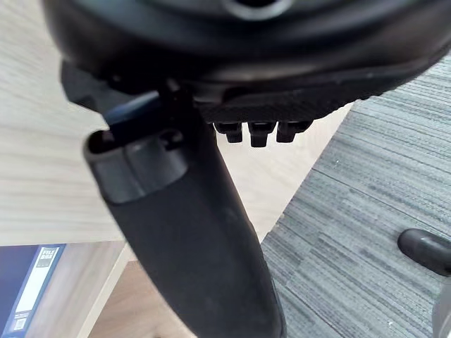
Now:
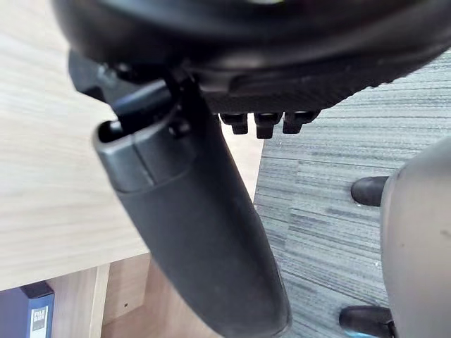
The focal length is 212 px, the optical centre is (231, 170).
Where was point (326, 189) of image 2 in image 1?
[369, 228]
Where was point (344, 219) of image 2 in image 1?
[375, 266]
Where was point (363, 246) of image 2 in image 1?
[383, 301]
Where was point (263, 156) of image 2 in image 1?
[313, 168]
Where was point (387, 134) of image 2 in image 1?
out of view
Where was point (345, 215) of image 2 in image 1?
[378, 264]
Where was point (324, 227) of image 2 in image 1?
[350, 266]
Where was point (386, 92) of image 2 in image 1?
out of view
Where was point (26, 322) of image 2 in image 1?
[33, 259]
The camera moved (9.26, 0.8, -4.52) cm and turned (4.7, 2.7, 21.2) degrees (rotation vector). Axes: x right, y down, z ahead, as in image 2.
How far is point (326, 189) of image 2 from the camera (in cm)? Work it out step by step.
Same point in image 1: (369, 228)
Lens distortion: small
Corrected for the turn = (369, 228) rotated by (-4.7, -2.7, -21.2) degrees = (372, 193)
Disparity in x = 372 − 326 = 46 px
Pixels from centre = 372 − 231 = 141 px
Depth = (focal length × move right − pixels from centre × move ahead) / disparity = (212 × 9.26 − 141 × (-4.52)) / 46 = (1963.12 − (-637.32)) / 46 = 2600.44 / 46 = 56.5 cm
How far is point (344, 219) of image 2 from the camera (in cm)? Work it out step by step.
Same point in image 1: (375, 266)
Lens distortion: small
Corrected for the turn = (375, 266) rotated by (-4.7, -2.7, -21.2) degrees = (393, 226)
Disparity in x = 393 − 344 = 49 px
Pixels from centre = 393 − 231 = 162 px
Depth = (focal length × move right − pixels from centre × move ahead) / disparity = (212 × 9.26 − 162 × (-4.52)) / 49 = (1963.12 − (-732.24)) / 49 = 2695.36 / 49 = 55.0 cm
